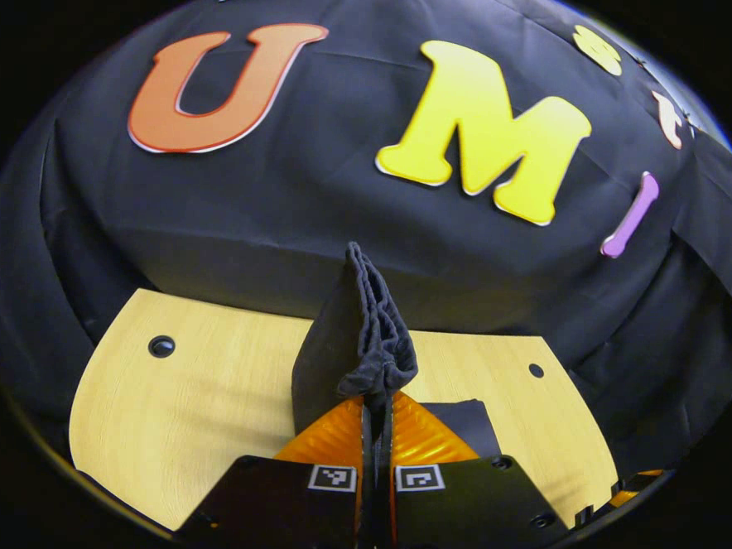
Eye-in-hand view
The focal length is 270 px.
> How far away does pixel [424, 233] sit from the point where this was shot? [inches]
about 16.8 inches
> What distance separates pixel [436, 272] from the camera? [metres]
about 0.473 metres
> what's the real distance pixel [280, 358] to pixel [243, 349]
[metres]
about 0.073 metres
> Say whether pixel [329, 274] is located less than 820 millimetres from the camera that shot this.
yes
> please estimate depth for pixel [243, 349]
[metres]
about 0.428 metres
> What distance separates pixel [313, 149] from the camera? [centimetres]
about 34.8 centimetres
